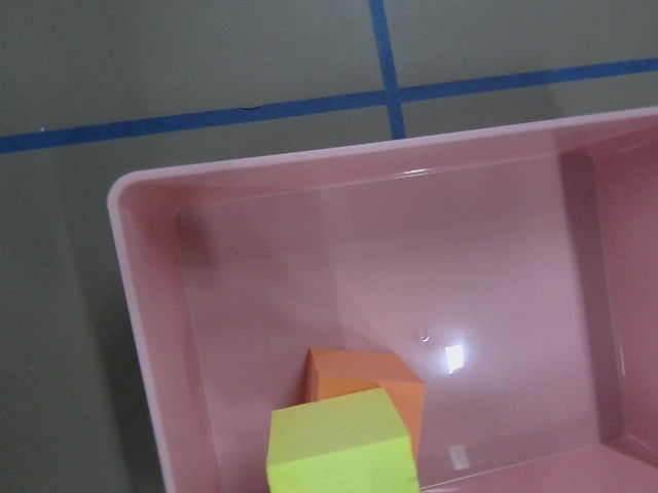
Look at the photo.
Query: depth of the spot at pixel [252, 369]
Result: Somewhere near 312mm.
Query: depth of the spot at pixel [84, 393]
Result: Somewhere near 308mm.
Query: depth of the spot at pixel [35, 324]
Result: Somewhere near 302mm.
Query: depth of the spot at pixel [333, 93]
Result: Somewhere near 324mm.
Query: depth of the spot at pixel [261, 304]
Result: Somewhere near 313mm.
